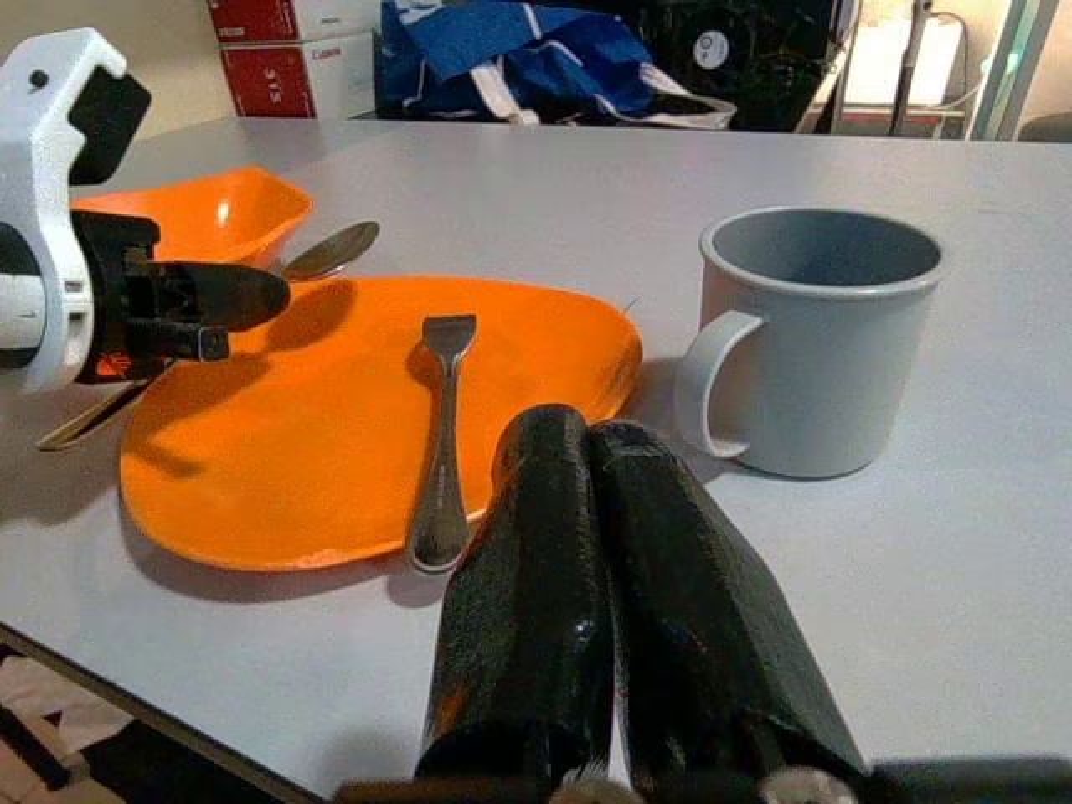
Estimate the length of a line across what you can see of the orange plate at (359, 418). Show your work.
True size ≈ 21.3 cm
Edges: (122, 454), (636, 377)
Apparent size = √((636 - 122)² + (454 - 377)²) = 520 px
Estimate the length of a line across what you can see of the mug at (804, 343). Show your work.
True size ≈ 10.9 cm
Edges: (781, 474), (829, 209)
Apparent size = √((829 - 781)² + (474 - 209)²) = 269 px
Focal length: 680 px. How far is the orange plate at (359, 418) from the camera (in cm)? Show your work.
Depth = focal length · true size / apparent size = 680 · 21.3 / 520 = 27.9 cm
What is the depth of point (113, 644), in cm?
21.2
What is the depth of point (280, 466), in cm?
27.2
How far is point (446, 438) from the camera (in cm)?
26.0
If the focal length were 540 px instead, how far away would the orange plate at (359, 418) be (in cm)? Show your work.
Depth = focal length · true size / apparent size = 540 · 21.3 / 520 = 22.1 cm
